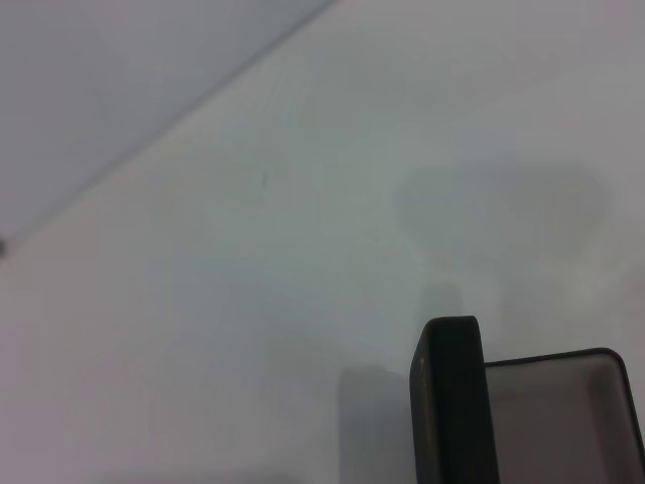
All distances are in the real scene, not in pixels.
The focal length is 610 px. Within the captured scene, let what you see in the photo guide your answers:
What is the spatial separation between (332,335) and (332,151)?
0.105 meters

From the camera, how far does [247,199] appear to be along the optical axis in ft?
1.058

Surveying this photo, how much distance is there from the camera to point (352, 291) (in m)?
0.293

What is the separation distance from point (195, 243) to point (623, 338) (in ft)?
0.673

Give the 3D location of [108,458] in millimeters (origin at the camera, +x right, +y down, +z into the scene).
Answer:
(-89, 92, 266)

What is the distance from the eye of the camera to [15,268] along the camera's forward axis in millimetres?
313

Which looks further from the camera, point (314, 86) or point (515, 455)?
point (314, 86)

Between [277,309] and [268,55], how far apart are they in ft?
0.535

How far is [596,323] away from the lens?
277mm

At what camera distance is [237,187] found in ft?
1.071

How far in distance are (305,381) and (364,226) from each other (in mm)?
84

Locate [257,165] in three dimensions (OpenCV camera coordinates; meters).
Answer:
(-0.032, -0.043, 0.332)

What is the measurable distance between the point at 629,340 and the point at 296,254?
155mm

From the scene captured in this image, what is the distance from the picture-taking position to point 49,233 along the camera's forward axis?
32.2 cm

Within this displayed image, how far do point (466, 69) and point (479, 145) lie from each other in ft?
0.177

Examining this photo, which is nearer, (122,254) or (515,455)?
(515,455)

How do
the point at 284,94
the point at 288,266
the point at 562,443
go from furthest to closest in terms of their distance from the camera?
the point at 284,94 > the point at 288,266 > the point at 562,443

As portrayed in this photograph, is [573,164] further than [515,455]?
Yes

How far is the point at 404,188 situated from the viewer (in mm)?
320

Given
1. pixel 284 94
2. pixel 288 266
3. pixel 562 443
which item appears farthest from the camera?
pixel 284 94

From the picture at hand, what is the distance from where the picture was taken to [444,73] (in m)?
0.354

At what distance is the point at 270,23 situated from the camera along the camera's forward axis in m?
0.362

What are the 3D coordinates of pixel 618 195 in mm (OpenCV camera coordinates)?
(151, -25, 309)
